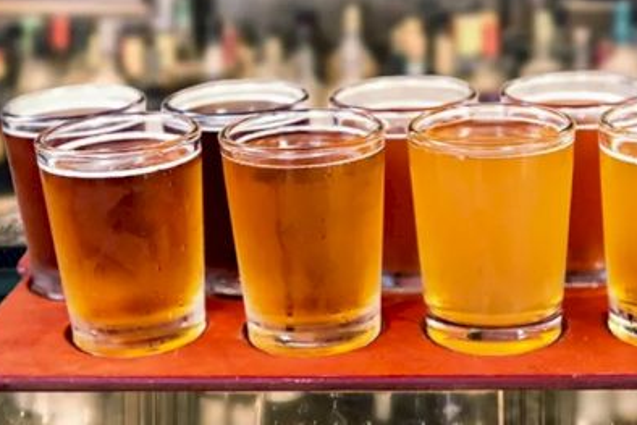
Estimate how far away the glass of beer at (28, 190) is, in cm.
97.8
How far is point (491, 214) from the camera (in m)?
0.87
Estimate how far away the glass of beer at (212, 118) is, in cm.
97.6
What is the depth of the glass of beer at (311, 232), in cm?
86.0
